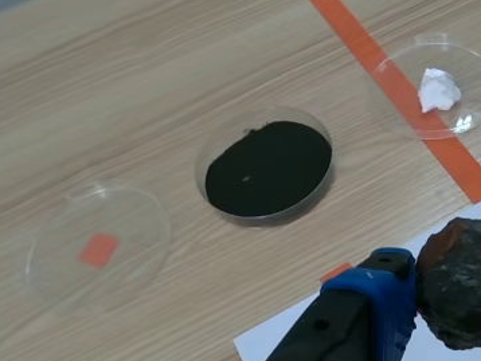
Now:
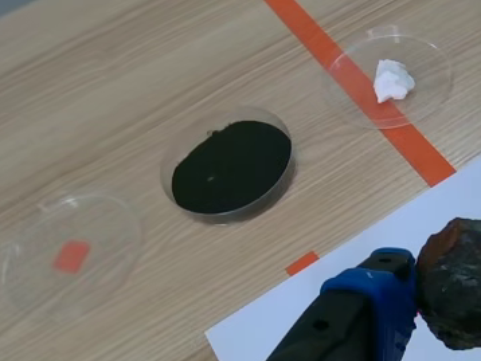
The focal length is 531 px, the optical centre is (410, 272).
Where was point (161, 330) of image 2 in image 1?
[188, 334]
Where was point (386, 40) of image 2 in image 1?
[433, 48]
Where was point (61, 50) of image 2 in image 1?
[97, 35]
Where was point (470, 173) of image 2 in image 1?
out of view
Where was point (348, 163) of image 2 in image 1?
[389, 172]
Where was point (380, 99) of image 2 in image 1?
[425, 109]
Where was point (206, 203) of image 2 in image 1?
[240, 204]
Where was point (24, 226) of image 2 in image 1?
[52, 214]
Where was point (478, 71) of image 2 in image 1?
out of view
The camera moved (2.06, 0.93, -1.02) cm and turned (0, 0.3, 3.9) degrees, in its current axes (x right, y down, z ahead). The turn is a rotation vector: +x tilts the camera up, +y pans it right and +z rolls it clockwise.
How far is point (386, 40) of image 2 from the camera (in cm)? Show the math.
Match in image 1: (433, 48)
Lens distortion: small
With the camera's turn undone = (433, 48) rotated by (0, -0.3, -3.9) degrees = (415, 47)
Shift in x = 415 - 386 = 29 px
Pixels from centre = 415 - 410 = 5 px
Depth = (focal length * move right - pixels from centre * move ahead) / shift = (531 * 2.06 - 5 * (-1.02)) / 29 = (1093.86 - (-5.1)) / 29 = 1098.96 / 29 = 37.9 cm
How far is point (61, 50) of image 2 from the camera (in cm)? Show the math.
Match in image 1: (97, 35)
Lens distortion: too large to triangulate
Depth by eye ~ 42.1 cm
